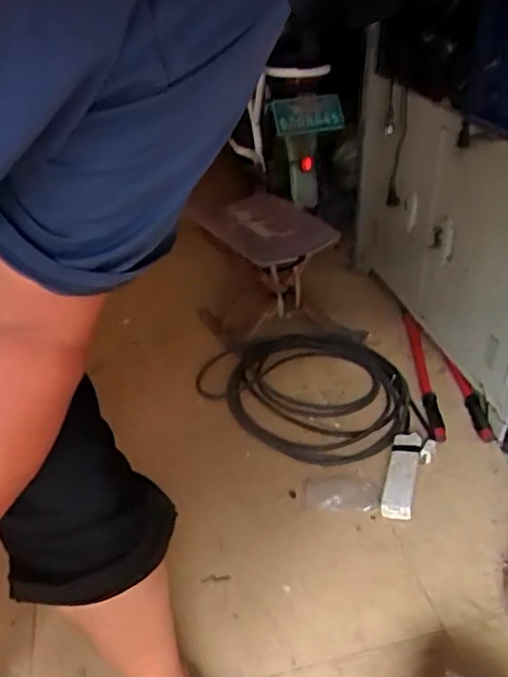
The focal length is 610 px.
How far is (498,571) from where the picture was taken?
97.4 centimetres

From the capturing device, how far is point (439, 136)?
1266mm

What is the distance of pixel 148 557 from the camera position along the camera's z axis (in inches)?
20.77

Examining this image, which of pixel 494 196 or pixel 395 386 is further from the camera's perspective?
pixel 395 386

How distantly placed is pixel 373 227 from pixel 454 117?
430mm

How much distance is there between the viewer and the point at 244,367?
1.43 m

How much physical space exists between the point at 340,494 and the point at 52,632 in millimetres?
515

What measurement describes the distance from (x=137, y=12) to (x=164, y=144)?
6.9 cm

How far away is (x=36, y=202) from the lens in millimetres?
298

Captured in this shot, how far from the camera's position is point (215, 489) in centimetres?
114.5

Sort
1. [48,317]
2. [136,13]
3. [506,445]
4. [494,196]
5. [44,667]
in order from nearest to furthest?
[136,13], [48,317], [44,667], [494,196], [506,445]

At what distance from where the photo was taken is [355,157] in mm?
1713

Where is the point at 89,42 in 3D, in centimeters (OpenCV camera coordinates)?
(-5.4, -9.8, 21.0)

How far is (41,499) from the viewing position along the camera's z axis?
445 mm

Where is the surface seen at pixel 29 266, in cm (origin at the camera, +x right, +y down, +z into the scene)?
(-11.6, -3.7, 32.4)

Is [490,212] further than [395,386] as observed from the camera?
No

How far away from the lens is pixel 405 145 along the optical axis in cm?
139.6

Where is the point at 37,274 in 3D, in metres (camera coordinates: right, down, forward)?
(-0.113, -0.033, 0.327)

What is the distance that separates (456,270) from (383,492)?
483mm

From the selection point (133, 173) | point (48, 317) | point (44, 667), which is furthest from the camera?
point (44, 667)

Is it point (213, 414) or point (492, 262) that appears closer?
point (492, 262)

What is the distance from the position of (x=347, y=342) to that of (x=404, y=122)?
52.6 cm

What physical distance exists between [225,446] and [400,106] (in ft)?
2.80
